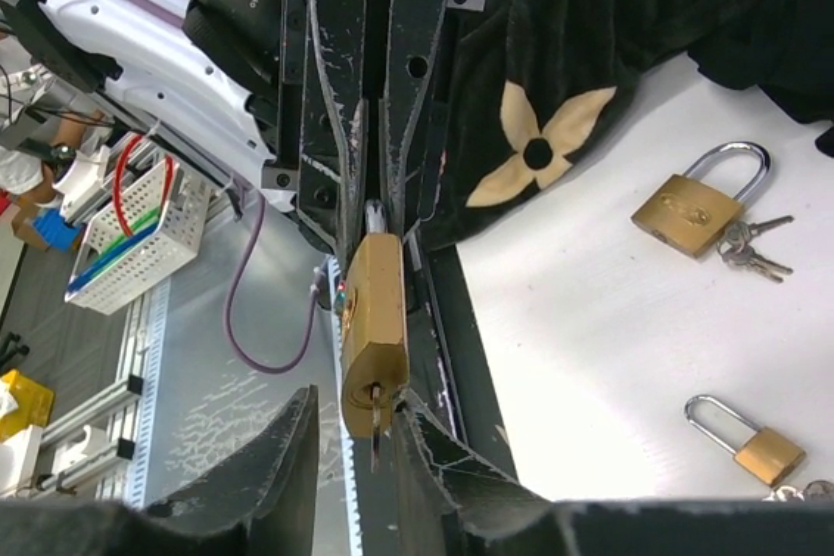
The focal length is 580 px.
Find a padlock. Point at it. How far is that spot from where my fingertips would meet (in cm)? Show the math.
Where the fingertips would meet: pixel (355, 397), depth ≈ 14.9 cm
Padlock: pixel (688, 213), depth ≈ 45.4 cm
Ahead = object depth - fingertip depth = 45.4 - 14.9 = 30.5 cm
Right of the fingertips ≈ 26.1 cm
Down from the fingertips ≈ -11.1 cm
Distance = sqrt(ahead^2 + right^2 + down^2) = sqrt(30.5^2 + 26.1^2 + (-11.1)^2) = 41.6 cm
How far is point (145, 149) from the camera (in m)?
1.11
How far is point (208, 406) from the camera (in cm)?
76.2
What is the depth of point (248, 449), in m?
0.10
